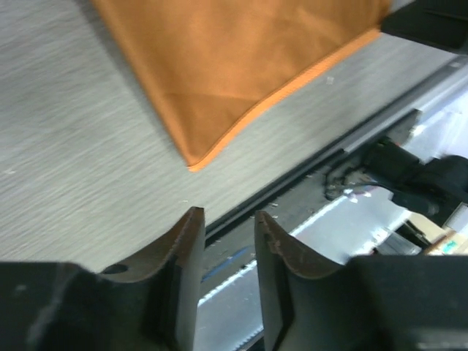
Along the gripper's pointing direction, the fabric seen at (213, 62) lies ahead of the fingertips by 12 centimeters.
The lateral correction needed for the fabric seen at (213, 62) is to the left.
